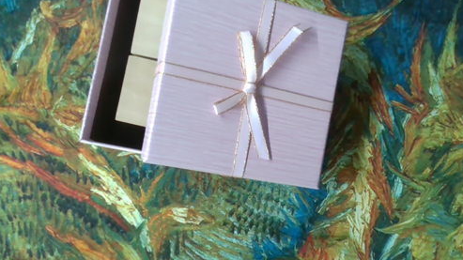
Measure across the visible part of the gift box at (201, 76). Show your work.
Real span ≈ 20.5 cm
Edges: (98, 58), (332, 101)
Apparent span = √((332 - 98)² + (101 - 58)²) = 238 px
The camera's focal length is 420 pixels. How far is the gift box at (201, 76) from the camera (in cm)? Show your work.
Distance from the camera = focal length × real span / apparent span = 420 × 20.5 / 238 = 36.2 cm
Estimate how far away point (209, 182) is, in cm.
42.4
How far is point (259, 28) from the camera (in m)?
0.348
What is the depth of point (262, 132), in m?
0.351
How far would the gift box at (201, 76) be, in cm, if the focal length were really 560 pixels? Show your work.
Distance from the camera = focal length × real span / apparent span = 560 × 20.5 / 238 = 48.2 cm
